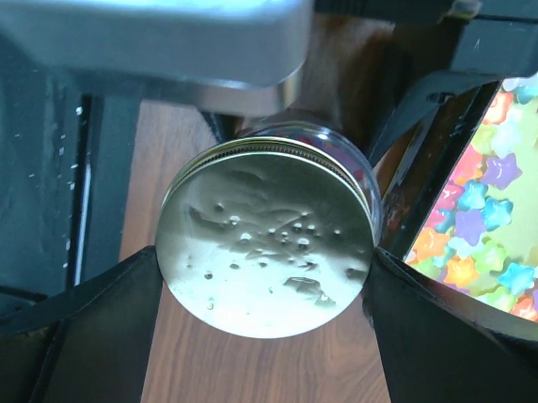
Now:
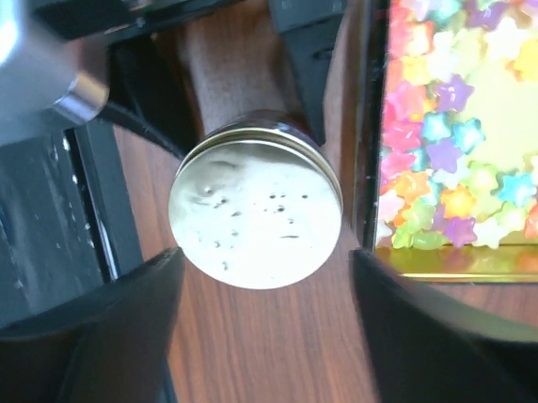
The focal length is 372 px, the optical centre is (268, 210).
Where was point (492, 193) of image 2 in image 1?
[491, 274]
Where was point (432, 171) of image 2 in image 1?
[451, 236]
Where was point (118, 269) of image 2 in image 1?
[88, 219]
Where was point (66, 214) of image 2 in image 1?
[54, 144]
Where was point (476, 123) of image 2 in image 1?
[508, 205]
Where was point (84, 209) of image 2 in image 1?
[77, 146]
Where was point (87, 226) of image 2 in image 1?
[74, 165]
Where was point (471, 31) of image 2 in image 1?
out of view
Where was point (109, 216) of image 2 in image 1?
[100, 162]
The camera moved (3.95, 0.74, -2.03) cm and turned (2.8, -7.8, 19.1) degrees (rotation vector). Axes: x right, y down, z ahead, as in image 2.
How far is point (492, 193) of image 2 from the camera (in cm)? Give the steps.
Same point in image 1: (491, 274)
Lens distortion: small
With the camera's turn undone = (491, 274) rotated by (-2.8, 7.8, -19.1) degrees = (580, 206)
Shift in x = 580 − 492 = 88 px
Pixels from centre = 580 − 268 = 312 px
Depth = (focal length × move right − pixels from centre × move ahead) / shift = (372 × 3.95 − 312 × (-2.03)) / 88 = (1469.4 − (-633.36)) / 88 = 2102.76 / 88 = 23.9 cm
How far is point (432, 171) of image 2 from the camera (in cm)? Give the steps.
Same point in image 1: (451, 236)
Lens distortion: small
With the camera's turn undone = (451, 236) rotated by (-2.8, 7.8, -19.1) degrees = (520, 182)
Shift in x = 520 − 432 = 88 px
Pixels from centre = 520 − 268 = 252 px
Depth = (focal length × move right − pixels from centre × move ahead) / shift = (372 × 3.95 − 252 × (-2.03)) / 88 = (1469.4 − (-511.56)) / 88 = 1980.96 / 88 = 22.5 cm
